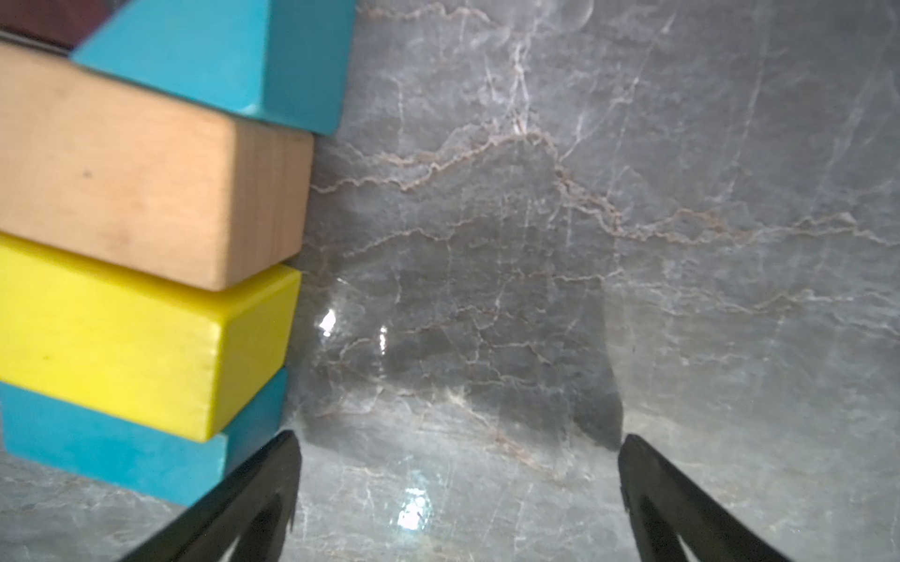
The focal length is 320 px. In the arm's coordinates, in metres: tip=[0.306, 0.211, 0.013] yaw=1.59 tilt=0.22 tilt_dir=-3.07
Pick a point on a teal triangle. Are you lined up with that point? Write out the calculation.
Teal triangle: pixel (251, 57)
Going straight down, the gripper lands at: (458, 438)
Error right in the image ≈ -0.032 m
Error up in the image ≈ 0.090 m
Image right, in the arm's axes = (cos(yaw), sin(yaw)) = (cos(1.59), sin(1.59)) = (-0.019, 1.000)
Image up, in the arm's axes = (-sin(yaw), cos(yaw)) = (-1.000, -0.019)
Move = error right · image right + error up · image up = -0.032 · (-0.019, 1.000) + 0.090 · (-1.000, -0.019) = (-0.089, -0.034) m
Goal = tip + move = (0.306, 0.211) + (-0.089, -0.034) = (0.217, 0.177) m
Distance to move = √((-0.089)² + (-0.034)²) = 0.095 m
Lined up (within 0.02 m)? 0.095 ≥ 0.02, so no
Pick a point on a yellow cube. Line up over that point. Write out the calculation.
Yellow cube: pixel (157, 352)
Going straight down, the gripper lands at: (458, 438)
Error right in the image ≈ -0.057 m
Error up in the image ≈ 0.043 m
Image right, in the arm's axes = (cos(yaw), sin(yaw)) = (cos(1.59), sin(1.59)) = (-0.019, 1.000)
Image up, in the arm's axes = (-sin(yaw), cos(yaw)) = (-1.000, -0.019)
Move = error right · image right + error up · image up = -0.057 · (-0.019, 1.000) + 0.043 · (-1.000, -0.019) = (-0.042, -0.058) m
Goal = tip + move = (0.306, 0.211) + (-0.042, -0.058) = (0.264, 0.153) m
Distance to move = √((-0.042)² + (-0.058)²) = 0.072 m
Lined up before the move (within 0.02 m)? 0.072 ≥ 0.02, so no
